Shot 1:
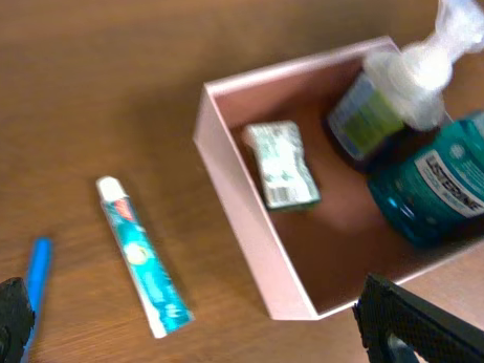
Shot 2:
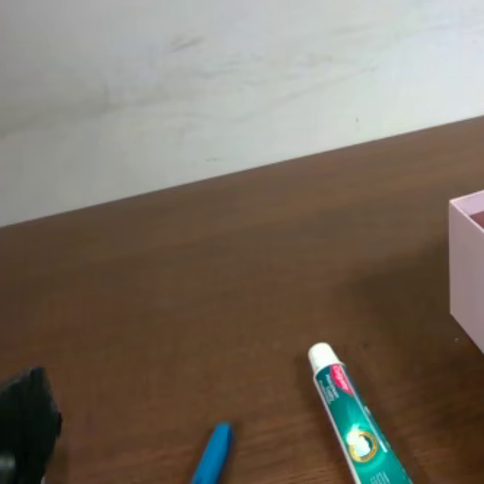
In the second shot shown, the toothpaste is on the right.
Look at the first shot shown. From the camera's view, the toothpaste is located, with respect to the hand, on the left.
